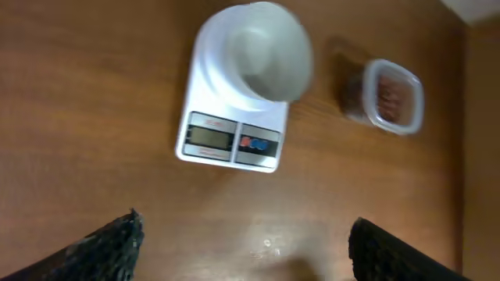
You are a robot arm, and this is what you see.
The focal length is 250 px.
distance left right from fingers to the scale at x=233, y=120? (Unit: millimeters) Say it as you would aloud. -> Left twenty-two millimetres
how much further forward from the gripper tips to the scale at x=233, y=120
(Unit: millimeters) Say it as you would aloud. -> Two hundred thirty-eight millimetres
